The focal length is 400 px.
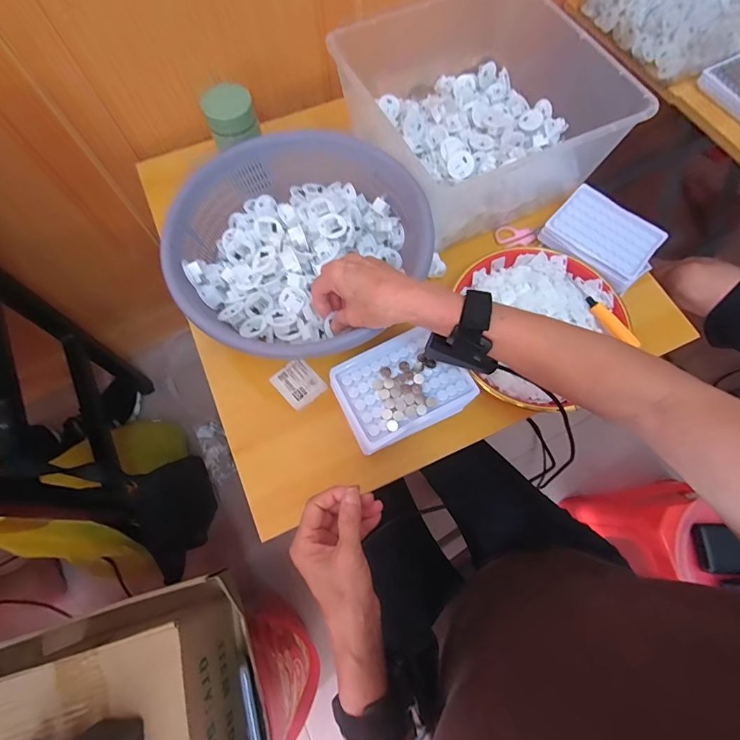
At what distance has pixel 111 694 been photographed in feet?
1.238

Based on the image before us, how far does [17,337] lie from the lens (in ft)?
2.994

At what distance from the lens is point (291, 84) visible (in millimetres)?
653

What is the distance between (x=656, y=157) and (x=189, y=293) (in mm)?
1271

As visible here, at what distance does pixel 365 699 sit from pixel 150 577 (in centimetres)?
69.4

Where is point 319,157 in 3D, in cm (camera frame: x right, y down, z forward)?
(-6.3, -26.3, 49.7)

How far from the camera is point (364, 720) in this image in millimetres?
288

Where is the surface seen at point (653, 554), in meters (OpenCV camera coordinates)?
(0.464, 0.301, 0.648)

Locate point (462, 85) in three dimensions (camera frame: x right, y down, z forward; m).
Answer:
(0.136, -0.422, 0.599)

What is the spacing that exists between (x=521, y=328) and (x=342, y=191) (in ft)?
0.991

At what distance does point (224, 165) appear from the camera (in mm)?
479

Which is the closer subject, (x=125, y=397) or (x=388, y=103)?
(x=388, y=103)

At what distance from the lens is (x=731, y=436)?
9.47 inches

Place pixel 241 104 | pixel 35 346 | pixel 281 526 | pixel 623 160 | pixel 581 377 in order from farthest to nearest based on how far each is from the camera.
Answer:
1. pixel 623 160
2. pixel 35 346
3. pixel 241 104
4. pixel 281 526
5. pixel 581 377

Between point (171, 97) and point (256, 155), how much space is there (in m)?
0.221

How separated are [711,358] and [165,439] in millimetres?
1237

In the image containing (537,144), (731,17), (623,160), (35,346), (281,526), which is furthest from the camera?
(623,160)

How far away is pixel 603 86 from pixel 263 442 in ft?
2.006

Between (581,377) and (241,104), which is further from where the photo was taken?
(241,104)

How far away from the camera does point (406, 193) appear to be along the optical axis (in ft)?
1.538

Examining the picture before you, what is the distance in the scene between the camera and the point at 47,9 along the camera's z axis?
0.450m

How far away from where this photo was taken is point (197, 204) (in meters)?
0.468

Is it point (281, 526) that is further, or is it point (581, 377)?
point (281, 526)
